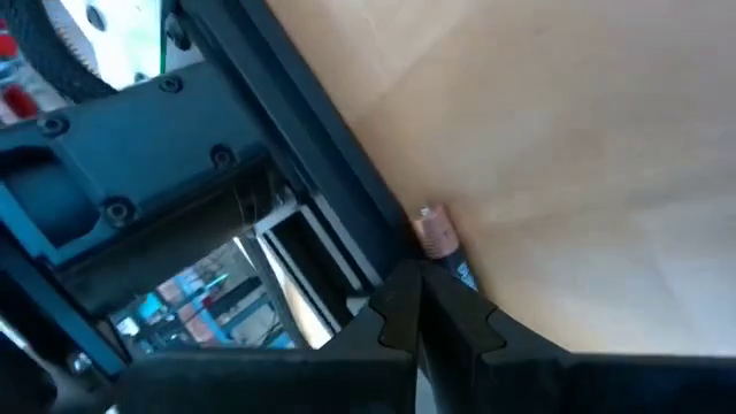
> Between point (x=397, y=298) and point (x=315, y=286), which is nearer the lens?
(a) point (x=315, y=286) (b) point (x=397, y=298)
(b) point (x=397, y=298)
> Could you tell me how far apart point (x=315, y=286) and point (x=389, y=181) really are?
(a) 25.9 cm (b) 15.6 cm (c) 5.7 cm (d) 9.4 cm
(c) 5.7 cm
> farther from camera: point (x=526, y=127) than point (x=389, y=181)?
(a) Yes (b) No
(b) No
